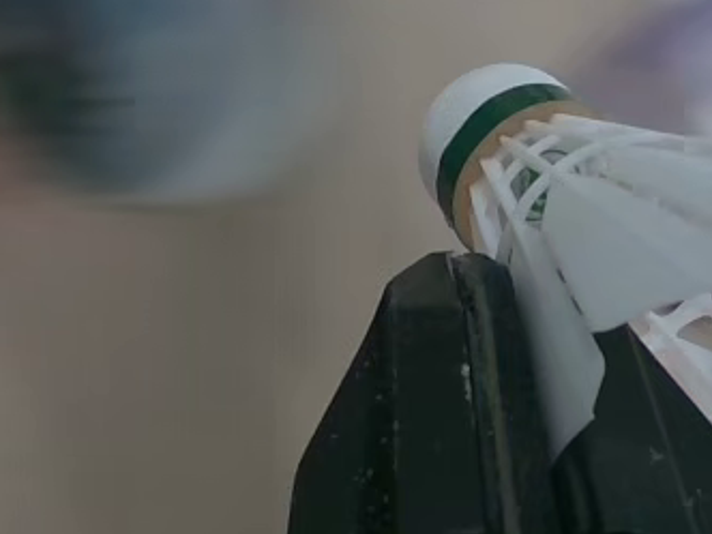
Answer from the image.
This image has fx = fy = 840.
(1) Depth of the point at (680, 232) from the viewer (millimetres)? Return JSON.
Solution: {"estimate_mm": 76}
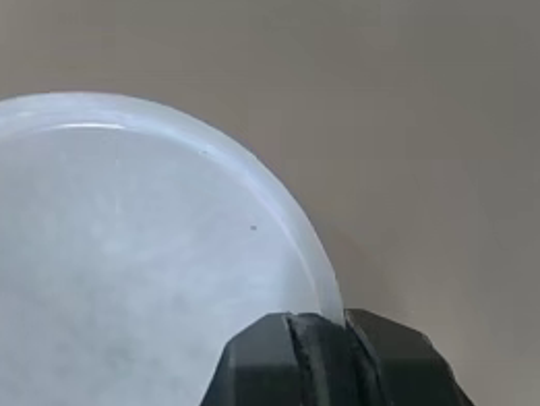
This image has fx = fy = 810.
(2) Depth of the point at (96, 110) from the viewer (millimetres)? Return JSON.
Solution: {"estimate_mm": 102}
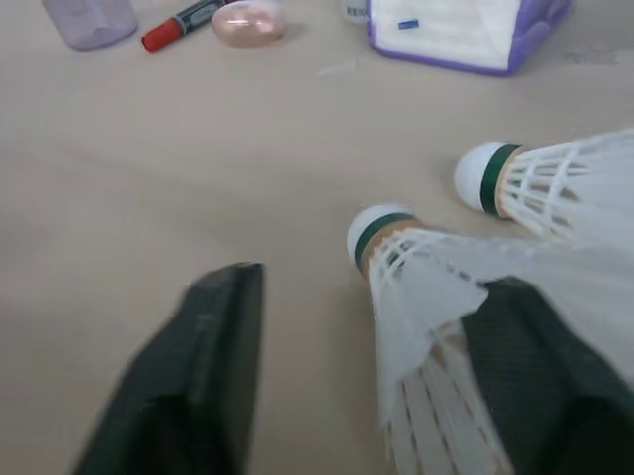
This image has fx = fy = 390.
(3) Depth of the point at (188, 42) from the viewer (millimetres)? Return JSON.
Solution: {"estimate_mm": 330}
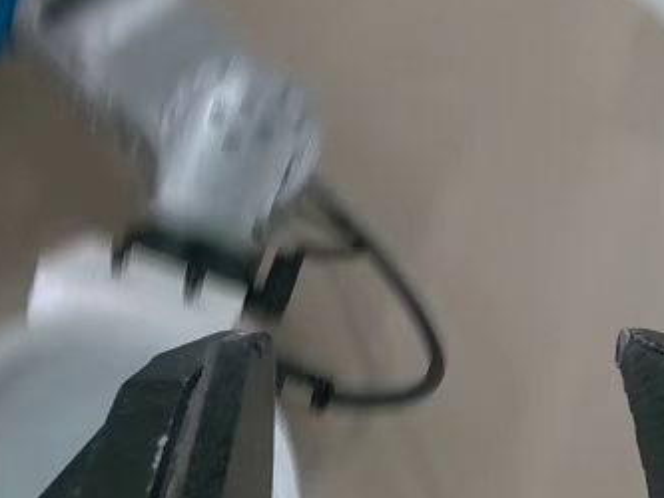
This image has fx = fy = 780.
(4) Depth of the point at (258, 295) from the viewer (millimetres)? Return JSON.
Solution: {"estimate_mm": 273}
